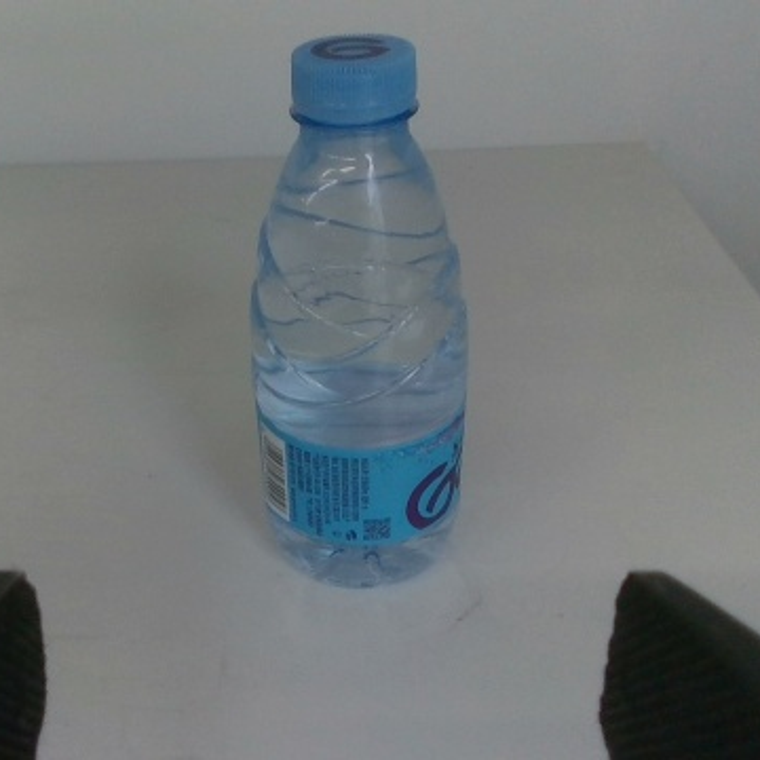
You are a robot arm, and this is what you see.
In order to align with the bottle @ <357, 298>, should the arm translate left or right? Should be right.
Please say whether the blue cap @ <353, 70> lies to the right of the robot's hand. Yes
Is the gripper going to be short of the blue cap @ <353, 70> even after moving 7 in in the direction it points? No
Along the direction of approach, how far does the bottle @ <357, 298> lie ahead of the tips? Looks like 14.1 cm.
